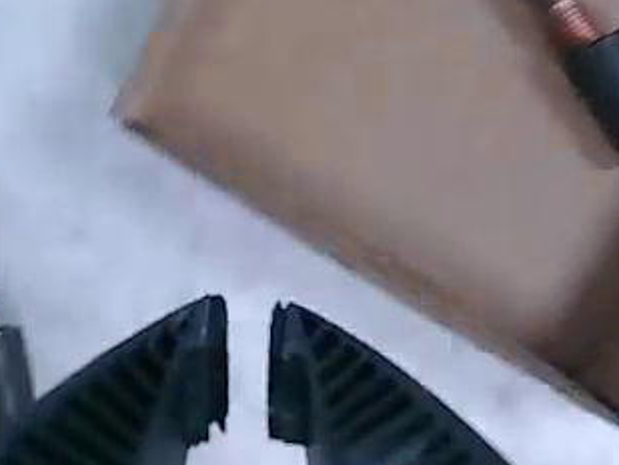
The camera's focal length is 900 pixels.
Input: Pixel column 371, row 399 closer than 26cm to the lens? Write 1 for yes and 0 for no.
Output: 1
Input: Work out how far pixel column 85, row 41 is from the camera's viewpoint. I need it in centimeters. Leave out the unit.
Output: 28.0
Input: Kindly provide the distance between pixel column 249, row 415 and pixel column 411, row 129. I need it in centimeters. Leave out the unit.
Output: 10.3
